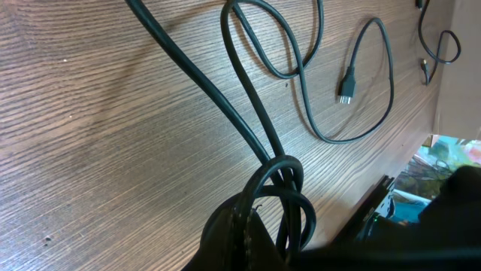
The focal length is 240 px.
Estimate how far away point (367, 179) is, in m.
0.51
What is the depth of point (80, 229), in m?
0.16
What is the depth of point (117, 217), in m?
0.18
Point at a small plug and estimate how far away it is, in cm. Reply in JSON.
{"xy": [348, 83], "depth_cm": 34.2}
